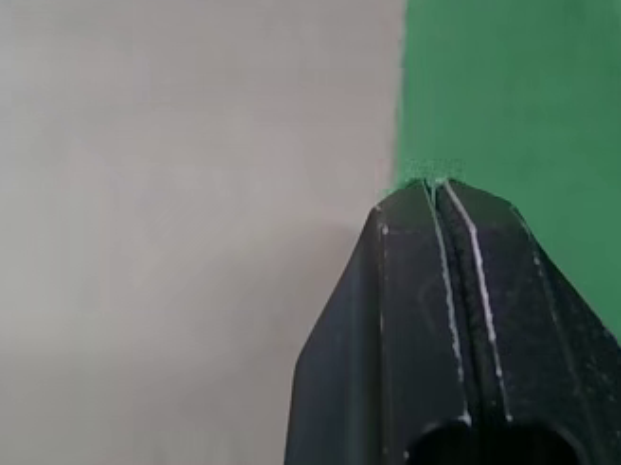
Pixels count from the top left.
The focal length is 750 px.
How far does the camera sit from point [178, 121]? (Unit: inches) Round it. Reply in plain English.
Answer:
Its depth is about 5 inches.
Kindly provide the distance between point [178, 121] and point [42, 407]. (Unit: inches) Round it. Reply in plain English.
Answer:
Best guess: 2 inches.
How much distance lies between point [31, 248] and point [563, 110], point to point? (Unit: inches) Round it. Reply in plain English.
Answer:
Looks like 4 inches.
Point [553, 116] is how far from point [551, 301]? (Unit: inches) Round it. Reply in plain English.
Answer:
Looks like 3 inches.
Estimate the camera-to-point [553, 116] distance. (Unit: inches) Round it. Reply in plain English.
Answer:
About 5 inches.
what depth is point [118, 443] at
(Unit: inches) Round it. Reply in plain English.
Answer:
Maybe 4 inches.
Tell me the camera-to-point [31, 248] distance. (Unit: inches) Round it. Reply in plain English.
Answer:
Its depth is about 5 inches.
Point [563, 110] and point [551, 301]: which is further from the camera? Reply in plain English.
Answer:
I'd go with point [563, 110].
